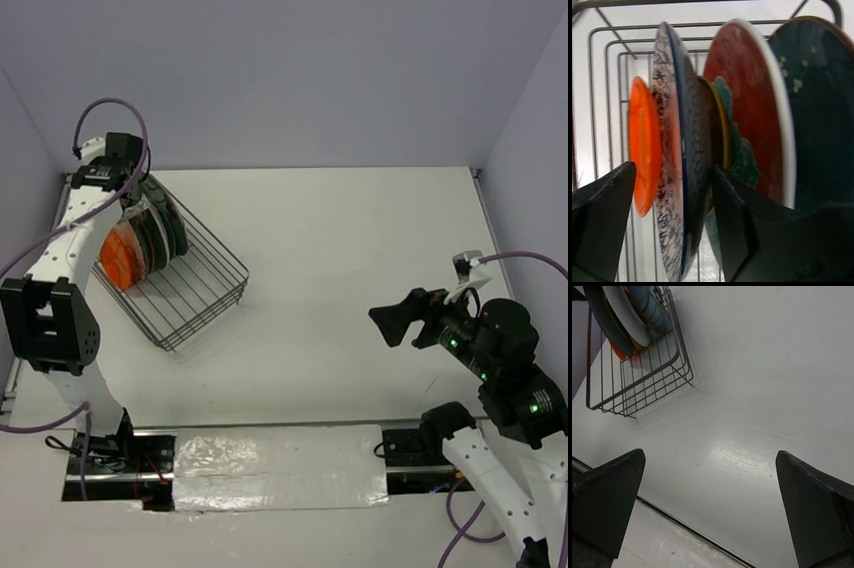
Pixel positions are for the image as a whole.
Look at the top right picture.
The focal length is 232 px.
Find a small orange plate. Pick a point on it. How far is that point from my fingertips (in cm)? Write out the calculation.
Where the fingertips would meet: at (672, 169), depth ≈ 14.9 cm
Small orange plate: at (643, 153), depth ≈ 20.5 cm
Ahead = object depth - fingertip depth = 20.5 - 14.9 = 5.6 cm
Right of the fingertips ≈ -2.8 cm
Down from the fingertips ≈ -0.8 cm
Straight-line distance = √(ahead² + right² + down²) = √(5.6² + (-2.8)² + (-0.8)²) = 6.3 cm
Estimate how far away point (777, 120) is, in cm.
10.9
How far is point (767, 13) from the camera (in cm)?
30.9
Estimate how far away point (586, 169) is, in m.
0.338
